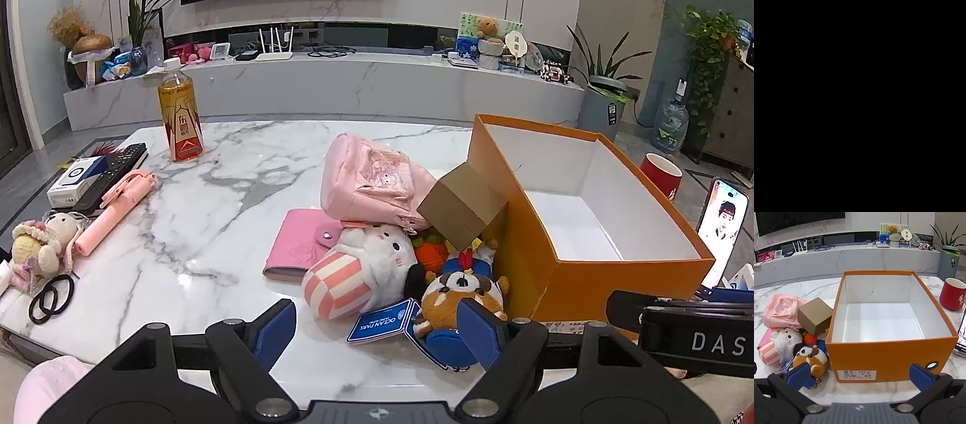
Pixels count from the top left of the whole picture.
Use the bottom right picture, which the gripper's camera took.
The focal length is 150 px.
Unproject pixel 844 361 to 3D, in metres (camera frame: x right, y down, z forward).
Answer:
(-0.025, 0.069, 0.239)

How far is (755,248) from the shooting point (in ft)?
6.178

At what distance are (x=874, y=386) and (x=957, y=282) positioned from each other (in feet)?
1.495

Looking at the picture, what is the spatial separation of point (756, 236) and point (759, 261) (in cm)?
43.9

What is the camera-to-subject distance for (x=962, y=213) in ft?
4.697

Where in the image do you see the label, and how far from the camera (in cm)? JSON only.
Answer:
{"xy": [857, 375], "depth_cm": 26.5}

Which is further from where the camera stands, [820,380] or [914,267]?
[914,267]

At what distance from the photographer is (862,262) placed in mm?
1834

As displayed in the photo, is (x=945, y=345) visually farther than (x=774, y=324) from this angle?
No

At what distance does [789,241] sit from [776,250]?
0.300 m

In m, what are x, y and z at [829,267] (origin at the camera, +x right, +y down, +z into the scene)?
(-0.394, -0.645, 1.877)

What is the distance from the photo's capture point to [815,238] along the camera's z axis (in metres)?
1.859

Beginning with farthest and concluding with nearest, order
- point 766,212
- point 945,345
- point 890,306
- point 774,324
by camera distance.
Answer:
point 766,212 > point 890,306 > point 774,324 > point 945,345

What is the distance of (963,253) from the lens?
72.82 inches

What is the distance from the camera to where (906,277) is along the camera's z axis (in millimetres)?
460

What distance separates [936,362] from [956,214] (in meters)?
2.310

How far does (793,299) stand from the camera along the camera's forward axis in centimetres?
34.4

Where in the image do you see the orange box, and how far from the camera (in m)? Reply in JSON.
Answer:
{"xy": [890, 355], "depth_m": 0.232}

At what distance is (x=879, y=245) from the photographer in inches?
70.31
